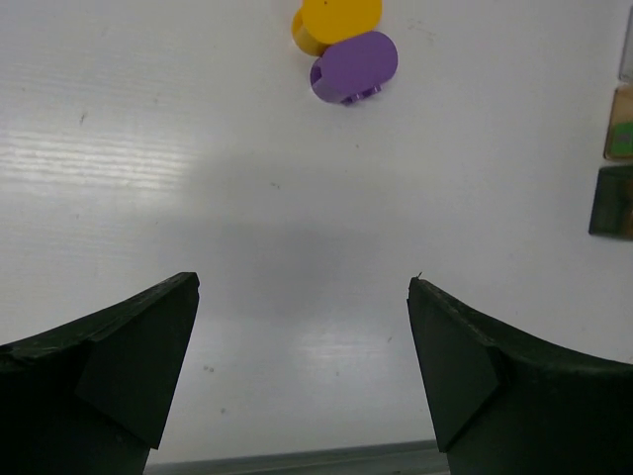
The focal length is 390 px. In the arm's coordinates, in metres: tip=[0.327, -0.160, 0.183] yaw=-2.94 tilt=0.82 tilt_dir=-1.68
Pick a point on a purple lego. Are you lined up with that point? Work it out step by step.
Purple lego: at (352, 71)
Where the gripper would land if it went straight down: (243, 238)
Offset right in the image ≈ 0.076 m
Offset up in the image ≈ 0.125 m
Image right, in the arm's axes = (cos(yaw), sin(yaw)) = (cos(-2.94), sin(-2.94)) = (-0.980, -0.200)
Image up, in the arm's axes = (-sin(yaw), cos(yaw)) = (0.200, -0.980)
Move = offset right * image right + offset up * image up = 0.076 * (-0.980, -0.200) + 0.125 * (0.200, -0.980) = (-0.049, -0.138) m
New position = tip + move = (0.327, -0.160) + (-0.049, -0.138) = (0.278, -0.298) m
Distance to move = sqrt((-0.049)^2 + (-0.138)^2) = 0.146 m
Lined up (within 0.02 m)? 0.146 >= 0.02, so no
